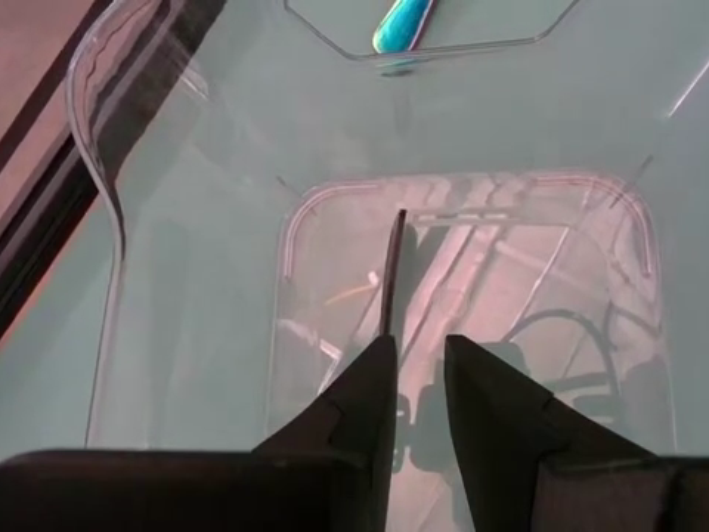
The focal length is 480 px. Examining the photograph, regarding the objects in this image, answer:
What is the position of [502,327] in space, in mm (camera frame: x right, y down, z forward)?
(55, 23, 176)

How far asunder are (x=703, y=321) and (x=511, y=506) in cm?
13.8

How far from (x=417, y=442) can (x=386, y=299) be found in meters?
0.055

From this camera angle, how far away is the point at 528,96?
19.4 cm

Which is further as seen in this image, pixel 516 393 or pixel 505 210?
pixel 505 210

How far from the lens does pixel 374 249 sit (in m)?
0.195

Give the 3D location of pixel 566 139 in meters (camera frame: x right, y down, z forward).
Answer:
(0.084, -0.050, 0.186)

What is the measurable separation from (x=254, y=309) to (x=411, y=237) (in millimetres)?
72

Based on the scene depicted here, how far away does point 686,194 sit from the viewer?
0.558 ft

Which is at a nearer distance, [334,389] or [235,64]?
[334,389]

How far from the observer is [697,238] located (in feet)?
0.544

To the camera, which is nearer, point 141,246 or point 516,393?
point 516,393

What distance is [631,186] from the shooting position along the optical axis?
175 mm

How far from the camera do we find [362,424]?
0.065m

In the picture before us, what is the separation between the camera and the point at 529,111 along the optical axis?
0.630 feet

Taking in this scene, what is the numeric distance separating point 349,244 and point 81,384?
0.135 m

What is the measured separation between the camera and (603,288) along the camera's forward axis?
17.0cm

